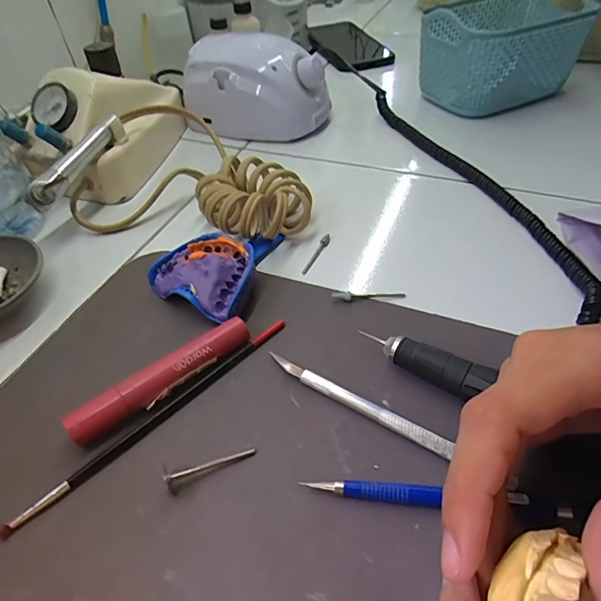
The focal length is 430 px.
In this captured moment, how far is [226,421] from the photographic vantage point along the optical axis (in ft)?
0.76

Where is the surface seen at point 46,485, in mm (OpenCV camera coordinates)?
(-125, 90, 211)

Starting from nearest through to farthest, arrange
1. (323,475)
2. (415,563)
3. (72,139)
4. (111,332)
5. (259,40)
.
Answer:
(415,563) → (323,475) → (111,332) → (72,139) → (259,40)

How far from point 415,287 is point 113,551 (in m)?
0.39

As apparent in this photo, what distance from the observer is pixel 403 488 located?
0.19m

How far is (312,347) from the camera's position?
0.26 meters

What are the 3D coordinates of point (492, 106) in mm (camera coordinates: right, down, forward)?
(200, -202, 450)

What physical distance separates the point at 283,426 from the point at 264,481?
0.099 ft

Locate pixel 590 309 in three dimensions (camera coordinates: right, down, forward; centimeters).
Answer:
(17.1, 0.6, 25.4)

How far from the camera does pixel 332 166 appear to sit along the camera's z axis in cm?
42.0

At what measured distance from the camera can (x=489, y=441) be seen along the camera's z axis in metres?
0.12

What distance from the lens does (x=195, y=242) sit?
30.7 cm

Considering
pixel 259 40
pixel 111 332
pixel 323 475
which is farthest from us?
pixel 259 40

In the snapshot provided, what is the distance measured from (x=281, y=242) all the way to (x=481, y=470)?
24.3 centimetres

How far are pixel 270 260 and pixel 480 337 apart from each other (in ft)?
0.51

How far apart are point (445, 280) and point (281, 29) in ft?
1.09

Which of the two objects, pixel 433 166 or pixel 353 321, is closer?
pixel 353 321

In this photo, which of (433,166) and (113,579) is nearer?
(113,579)

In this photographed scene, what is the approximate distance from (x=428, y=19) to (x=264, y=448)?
0.46 meters

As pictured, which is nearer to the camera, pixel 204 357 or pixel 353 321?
pixel 204 357

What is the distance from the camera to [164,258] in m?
0.30

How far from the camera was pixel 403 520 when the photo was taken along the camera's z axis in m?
0.19

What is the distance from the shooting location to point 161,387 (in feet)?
0.77
